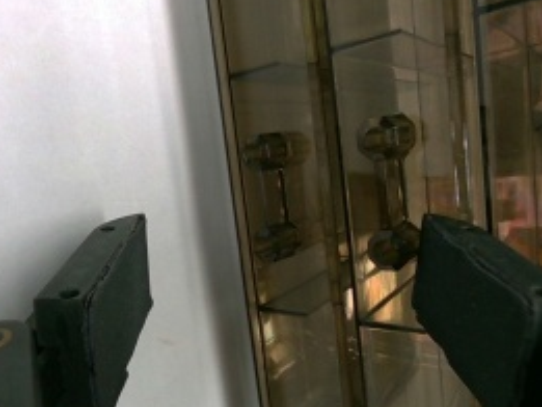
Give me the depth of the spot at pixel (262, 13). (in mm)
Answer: 125
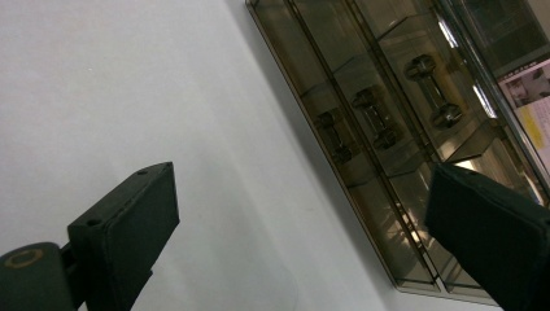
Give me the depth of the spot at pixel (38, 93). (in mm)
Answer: 127
